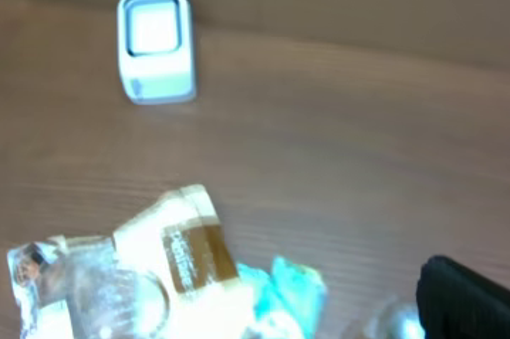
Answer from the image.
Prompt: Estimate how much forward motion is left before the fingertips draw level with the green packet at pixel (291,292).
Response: About 259 millimeters

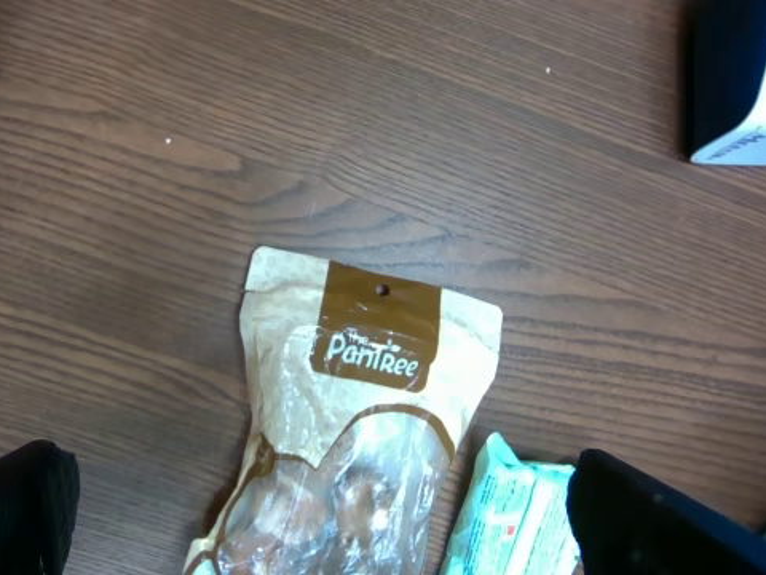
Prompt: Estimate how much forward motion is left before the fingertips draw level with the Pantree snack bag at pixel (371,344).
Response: About 170 millimeters

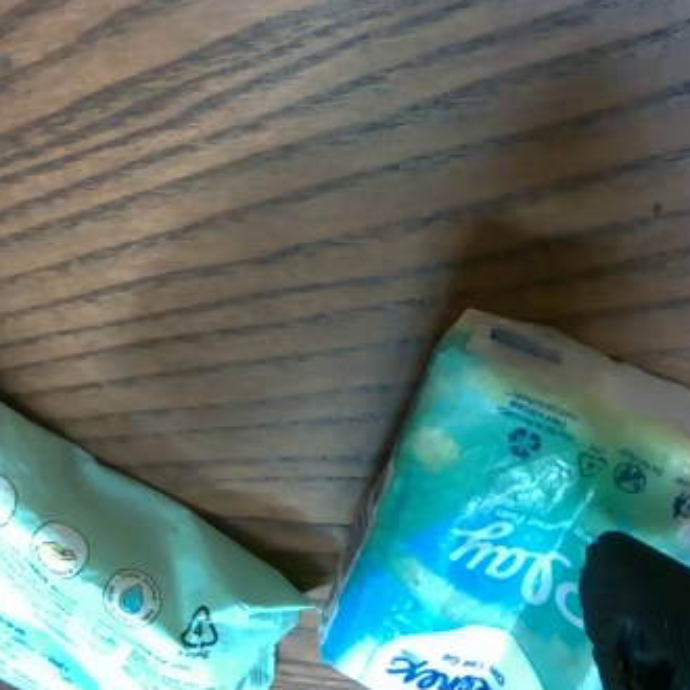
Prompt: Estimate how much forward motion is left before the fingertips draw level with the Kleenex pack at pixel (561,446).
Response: About 14 millimeters

